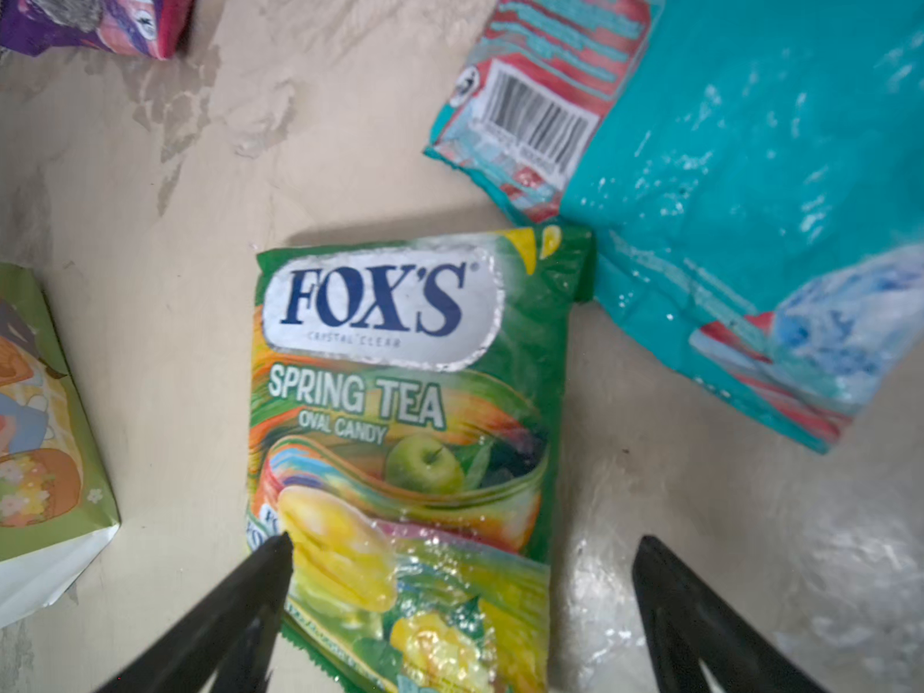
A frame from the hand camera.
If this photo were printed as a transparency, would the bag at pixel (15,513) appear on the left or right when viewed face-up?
left
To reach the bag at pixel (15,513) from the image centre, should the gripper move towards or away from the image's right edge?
away from
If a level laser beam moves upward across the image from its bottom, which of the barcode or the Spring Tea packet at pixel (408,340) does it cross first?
the Spring Tea packet
